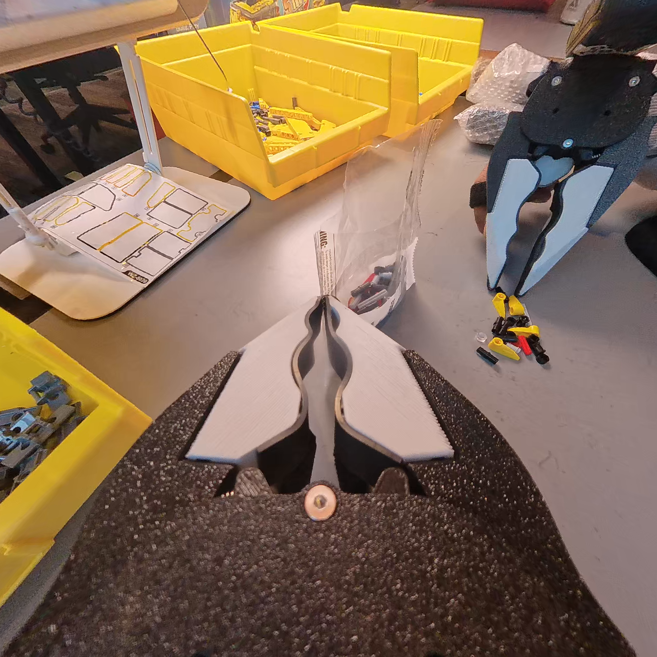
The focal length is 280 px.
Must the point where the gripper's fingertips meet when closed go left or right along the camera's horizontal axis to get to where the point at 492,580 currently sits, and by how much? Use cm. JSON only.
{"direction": "right", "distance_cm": 2.5}

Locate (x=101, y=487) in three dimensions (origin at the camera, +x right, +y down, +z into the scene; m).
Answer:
(-0.135, 0.095, 0.164)

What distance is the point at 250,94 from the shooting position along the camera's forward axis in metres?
0.482

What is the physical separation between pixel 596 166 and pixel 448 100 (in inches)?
13.33

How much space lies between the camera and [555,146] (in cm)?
20.5

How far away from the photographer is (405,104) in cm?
37.7

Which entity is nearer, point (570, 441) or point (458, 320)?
point (570, 441)

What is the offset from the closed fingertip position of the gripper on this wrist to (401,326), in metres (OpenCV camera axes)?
(0.061, 0.013, 0.076)

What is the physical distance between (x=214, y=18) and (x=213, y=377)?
57.7 cm

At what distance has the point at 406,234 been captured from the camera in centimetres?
16.9

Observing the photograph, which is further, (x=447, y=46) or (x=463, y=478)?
(x=447, y=46)

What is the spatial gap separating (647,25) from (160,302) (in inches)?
13.42

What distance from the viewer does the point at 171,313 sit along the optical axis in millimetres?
238

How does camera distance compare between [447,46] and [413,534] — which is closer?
[413,534]

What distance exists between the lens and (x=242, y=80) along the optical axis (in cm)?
46.3

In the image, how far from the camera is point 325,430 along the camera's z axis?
182mm

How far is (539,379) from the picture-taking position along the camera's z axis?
201mm

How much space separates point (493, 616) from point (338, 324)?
8.7 centimetres

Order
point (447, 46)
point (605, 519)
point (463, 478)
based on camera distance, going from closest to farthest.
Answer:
point (463, 478) → point (605, 519) → point (447, 46)

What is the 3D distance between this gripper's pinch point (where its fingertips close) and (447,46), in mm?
579

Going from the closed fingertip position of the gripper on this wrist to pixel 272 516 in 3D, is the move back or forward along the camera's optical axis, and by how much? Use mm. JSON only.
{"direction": "back", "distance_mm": 103}

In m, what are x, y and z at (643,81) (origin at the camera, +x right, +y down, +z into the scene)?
(0.204, -0.160, 0.178)

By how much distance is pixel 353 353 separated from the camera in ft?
0.315

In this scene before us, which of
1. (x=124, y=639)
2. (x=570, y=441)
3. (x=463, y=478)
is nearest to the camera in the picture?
(x=124, y=639)

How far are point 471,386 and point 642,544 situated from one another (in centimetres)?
11.0

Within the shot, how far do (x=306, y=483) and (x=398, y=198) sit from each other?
0.170 meters

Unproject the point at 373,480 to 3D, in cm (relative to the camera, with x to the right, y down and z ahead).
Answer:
(1.2, 4.0, 7.2)
